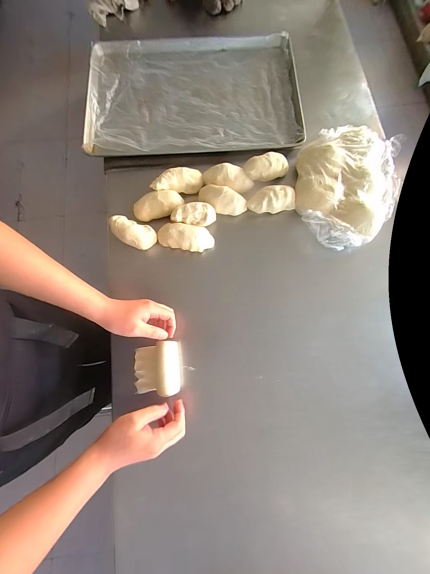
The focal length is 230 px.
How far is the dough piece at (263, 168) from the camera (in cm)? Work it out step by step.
Edges: (245, 174), (287, 161)
Physical size ≈ 11.4 cm
Size in pixels = √((287 − 245)² + (174 − 161)²) = 44 px
Distance from the camera = focal length × physical size / size in pixels = 230 × 11.4 / 44 = 59.6 cm
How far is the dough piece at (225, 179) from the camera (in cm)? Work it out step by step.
Edges: (203, 172), (253, 184)
Physical size ≈ 13.3 cm
Size in pixels = √((253 − 203)² + (184 − 172)²) = 51 px
Distance from the camera = focal length × physical size / size in pixels = 230 × 13.3 / 51 = 60.0 cm
